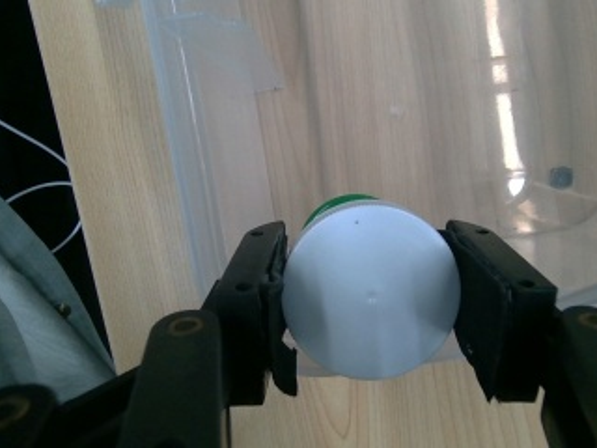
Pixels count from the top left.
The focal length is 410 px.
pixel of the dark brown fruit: Can't see any dark brown fruit.
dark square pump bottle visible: N.
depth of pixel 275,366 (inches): 3.1
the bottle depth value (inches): 3.3
